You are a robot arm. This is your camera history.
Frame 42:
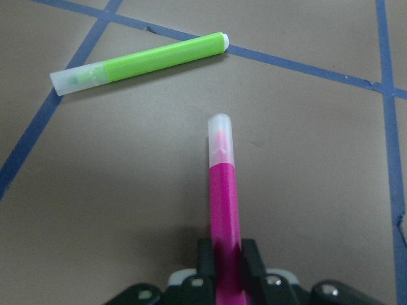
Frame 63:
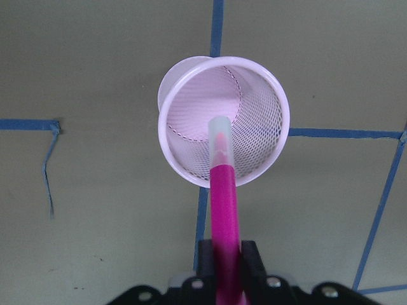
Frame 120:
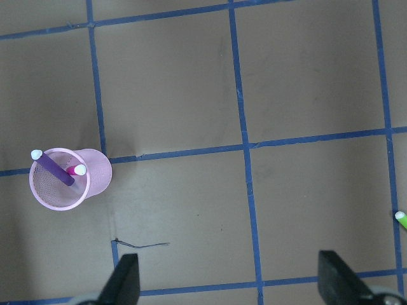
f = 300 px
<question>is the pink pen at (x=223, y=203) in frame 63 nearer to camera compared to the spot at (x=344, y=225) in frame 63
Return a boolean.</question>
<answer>true</answer>
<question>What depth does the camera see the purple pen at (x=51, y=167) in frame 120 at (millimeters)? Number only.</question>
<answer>418</answer>
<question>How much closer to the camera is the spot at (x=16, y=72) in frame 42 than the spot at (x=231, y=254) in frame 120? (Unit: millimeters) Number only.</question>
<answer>302</answer>
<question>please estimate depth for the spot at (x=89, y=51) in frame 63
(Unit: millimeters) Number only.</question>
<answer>252</answer>
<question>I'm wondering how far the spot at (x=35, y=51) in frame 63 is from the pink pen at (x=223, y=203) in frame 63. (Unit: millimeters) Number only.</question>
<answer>205</answer>
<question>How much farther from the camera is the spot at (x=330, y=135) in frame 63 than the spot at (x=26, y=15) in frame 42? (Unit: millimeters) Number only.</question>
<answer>93</answer>
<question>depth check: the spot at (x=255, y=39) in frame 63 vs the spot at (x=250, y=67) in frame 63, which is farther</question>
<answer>spot at (x=255, y=39) in frame 63</answer>
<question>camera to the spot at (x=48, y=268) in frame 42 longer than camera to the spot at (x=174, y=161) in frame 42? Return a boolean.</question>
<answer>false</answer>
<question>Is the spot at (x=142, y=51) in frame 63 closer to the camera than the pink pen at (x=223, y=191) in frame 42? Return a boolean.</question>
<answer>false</answer>
